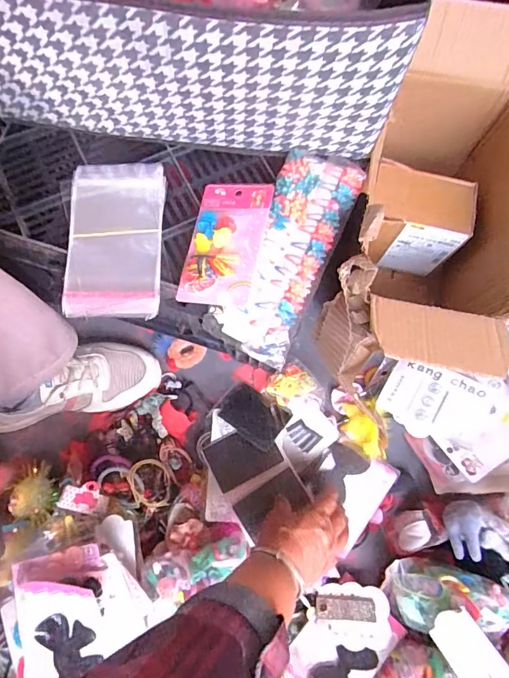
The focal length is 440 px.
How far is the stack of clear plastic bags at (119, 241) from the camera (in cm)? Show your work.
Opposite edges: (119, 164), (110, 317)
Actual size ≈ 16.0 cm
Apparent size = √((119 - 110)² + (317 - 164)²) = 153 px
Distance from the camera = focal length × actual size / apparent size = 440 × 16.0 / 153 = 46.0 cm
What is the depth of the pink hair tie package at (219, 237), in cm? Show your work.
Opposite edges: (240, 184), (209, 305)
Actual size ≈ 12.4 cm
Apparent size = √((240 - 209)² + (305 - 184)²) = 125 px
Distance from the camera = focal length × actual size / apparent size = 440 × 12.4 / 125 = 43.6 cm
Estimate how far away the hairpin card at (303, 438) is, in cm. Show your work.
Opposite edges: (283, 458), (329, 418)
Actual size ≈ 8.1 cm
Apparent size = √((329 - 283)² + (458 - 418)²) = 61 px
Distance from the camera = focal length × actual size / apparent size = 440 × 8.1 / 61 = 58.4 cm
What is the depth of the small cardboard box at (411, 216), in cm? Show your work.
Opposite edges: (366, 206), (472, 235)
Actual size ≈ 14.5 cm
Apparent size = √((472 - 366)² + (235 - 206)²) = 110 px
Distance from the camera = focal length × actual size / apparent size = 440 × 14.5 / 110 = 58.0 cm
